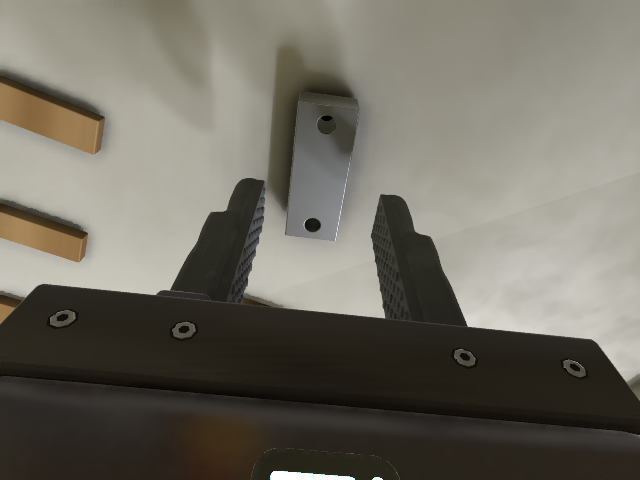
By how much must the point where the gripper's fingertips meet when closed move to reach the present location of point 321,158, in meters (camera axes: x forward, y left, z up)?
(0.013, -0.001, 0.023)

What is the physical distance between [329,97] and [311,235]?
2.57 inches

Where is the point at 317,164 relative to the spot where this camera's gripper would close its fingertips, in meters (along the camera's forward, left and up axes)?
(0.015, 0.001, 0.021)

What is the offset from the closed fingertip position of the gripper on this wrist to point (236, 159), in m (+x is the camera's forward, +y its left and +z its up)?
(0.033, 0.041, 0.027)

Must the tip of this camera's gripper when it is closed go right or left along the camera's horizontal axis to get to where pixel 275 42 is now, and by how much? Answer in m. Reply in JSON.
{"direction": "left", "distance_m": 0.019}

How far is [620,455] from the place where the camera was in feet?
0.194

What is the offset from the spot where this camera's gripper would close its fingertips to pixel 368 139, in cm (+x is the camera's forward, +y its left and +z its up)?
(2.7, -2.3, 3.5)

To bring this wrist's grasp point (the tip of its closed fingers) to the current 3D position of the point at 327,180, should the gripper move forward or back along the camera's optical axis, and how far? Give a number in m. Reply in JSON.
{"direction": "forward", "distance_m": 0.019}

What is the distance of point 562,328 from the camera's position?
25.7 centimetres

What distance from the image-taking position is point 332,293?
0.799 feet

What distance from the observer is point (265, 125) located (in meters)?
0.187

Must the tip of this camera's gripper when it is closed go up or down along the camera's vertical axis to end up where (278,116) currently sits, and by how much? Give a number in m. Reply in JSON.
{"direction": "up", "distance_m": 0.044}

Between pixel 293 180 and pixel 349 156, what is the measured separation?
0.028 meters

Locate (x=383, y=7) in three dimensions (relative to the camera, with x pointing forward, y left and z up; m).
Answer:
(0.160, -0.025, 0.093)

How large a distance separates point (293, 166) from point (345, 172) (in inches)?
0.93

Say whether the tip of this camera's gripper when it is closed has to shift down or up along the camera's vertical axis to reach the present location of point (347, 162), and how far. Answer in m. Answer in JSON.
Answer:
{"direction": "up", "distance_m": 0.022}

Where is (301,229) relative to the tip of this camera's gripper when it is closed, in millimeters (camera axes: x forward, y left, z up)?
(34, 9, -8)

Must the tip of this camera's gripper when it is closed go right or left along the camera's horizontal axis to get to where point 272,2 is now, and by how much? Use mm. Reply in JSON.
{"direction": "left", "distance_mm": 19}

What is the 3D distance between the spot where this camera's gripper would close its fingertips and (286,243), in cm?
6.5

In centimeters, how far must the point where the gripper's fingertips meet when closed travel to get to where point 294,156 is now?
3.0
